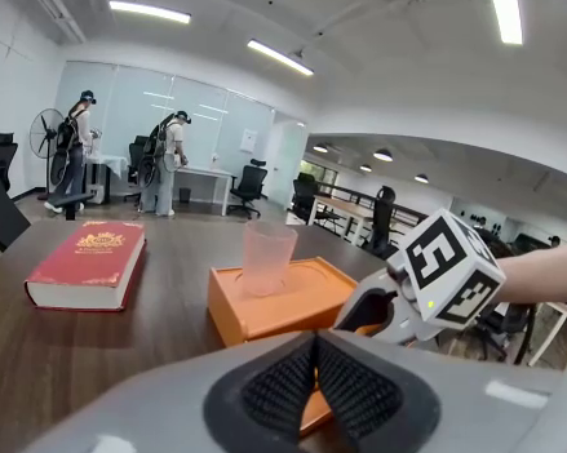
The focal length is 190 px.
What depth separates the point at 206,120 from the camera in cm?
323.1

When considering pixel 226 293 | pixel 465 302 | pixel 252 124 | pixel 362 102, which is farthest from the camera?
pixel 252 124

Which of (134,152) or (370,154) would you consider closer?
(134,152)

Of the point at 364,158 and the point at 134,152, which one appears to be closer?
the point at 134,152

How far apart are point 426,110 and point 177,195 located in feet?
14.119

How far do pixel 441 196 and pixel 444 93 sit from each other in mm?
2172

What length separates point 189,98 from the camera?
116.26 inches

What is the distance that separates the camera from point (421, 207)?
3.581 meters

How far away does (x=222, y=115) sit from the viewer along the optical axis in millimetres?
3337

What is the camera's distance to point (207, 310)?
303 mm

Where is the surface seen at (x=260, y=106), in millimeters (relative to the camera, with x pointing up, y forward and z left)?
(2408, 3597, 508)

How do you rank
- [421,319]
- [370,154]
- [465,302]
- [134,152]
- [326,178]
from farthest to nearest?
[326,178] > [370,154] > [134,152] > [421,319] > [465,302]

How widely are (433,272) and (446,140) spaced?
2.921 metres

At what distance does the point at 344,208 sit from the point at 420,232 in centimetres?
229.3

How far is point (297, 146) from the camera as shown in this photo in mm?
4384

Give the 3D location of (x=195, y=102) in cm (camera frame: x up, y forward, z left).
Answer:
(217.9, 303.1, 158.3)

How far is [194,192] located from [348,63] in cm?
381.9

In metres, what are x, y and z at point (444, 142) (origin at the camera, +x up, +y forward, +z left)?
(1.164, 1.959, -2.100)

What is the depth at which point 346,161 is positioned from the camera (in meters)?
4.890

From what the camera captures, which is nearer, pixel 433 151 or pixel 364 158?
pixel 433 151

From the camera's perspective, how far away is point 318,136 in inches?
168.80

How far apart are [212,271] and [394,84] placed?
375.1 cm

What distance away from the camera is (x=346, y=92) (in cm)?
336.6
